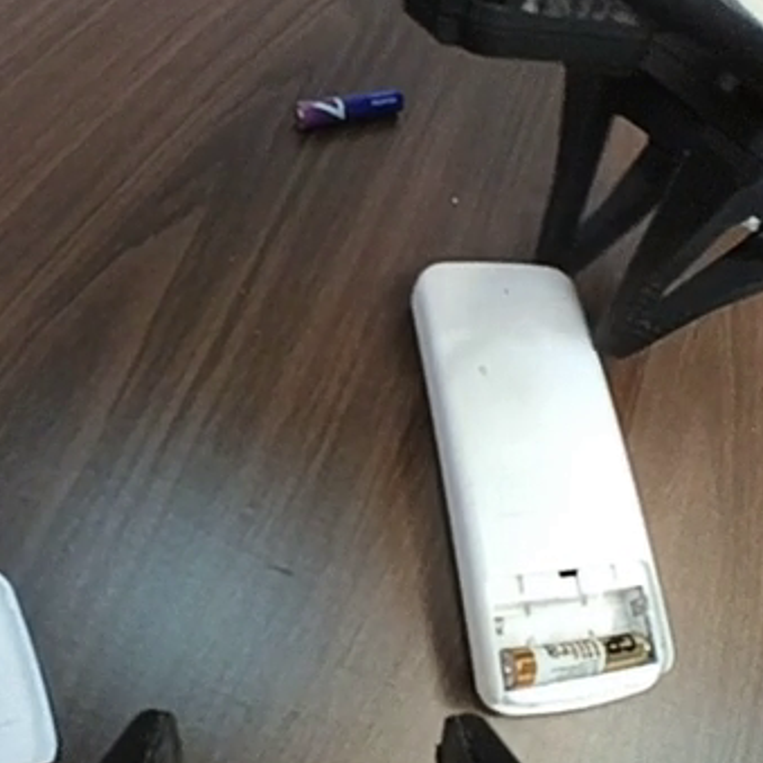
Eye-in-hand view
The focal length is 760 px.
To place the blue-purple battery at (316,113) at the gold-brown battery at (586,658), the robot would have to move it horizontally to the right in the image.
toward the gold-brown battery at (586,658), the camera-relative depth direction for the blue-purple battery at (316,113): closer
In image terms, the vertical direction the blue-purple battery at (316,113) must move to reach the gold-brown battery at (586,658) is down.
